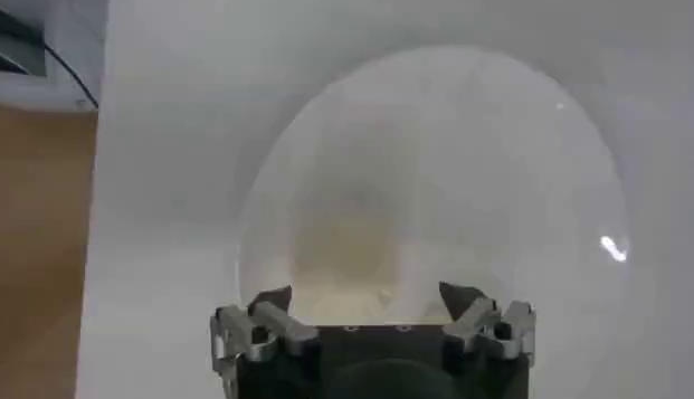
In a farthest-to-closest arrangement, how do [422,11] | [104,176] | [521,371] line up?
[422,11]
[104,176]
[521,371]

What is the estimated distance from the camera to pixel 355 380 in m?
0.107

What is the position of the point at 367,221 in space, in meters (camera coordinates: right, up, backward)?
(0.015, -0.017, -0.270)

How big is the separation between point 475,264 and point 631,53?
0.738 feet

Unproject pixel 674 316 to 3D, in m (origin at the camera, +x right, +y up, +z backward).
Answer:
(0.308, -0.110, -0.333)

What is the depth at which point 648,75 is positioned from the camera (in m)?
0.309

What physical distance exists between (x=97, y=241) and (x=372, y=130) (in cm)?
20.1

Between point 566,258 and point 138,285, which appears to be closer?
point 138,285

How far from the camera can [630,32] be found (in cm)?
30.3

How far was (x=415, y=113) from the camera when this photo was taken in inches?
10.50

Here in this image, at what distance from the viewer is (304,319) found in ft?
0.872

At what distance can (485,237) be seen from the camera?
0.947ft

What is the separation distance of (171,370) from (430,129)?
0.834 feet

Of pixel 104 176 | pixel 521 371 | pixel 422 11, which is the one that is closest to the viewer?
pixel 521 371

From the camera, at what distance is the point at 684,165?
323 mm

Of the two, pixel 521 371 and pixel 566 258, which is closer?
pixel 521 371

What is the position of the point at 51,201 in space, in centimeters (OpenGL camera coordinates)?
(-53.2, -0.4, -65.6)

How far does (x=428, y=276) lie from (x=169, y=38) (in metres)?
0.249

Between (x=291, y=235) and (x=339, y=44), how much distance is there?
14.0 cm

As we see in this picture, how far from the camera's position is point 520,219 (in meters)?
0.292

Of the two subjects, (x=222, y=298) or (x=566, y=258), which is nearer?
(x=222, y=298)

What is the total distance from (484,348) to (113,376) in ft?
0.823

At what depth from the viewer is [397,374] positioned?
0.107 m
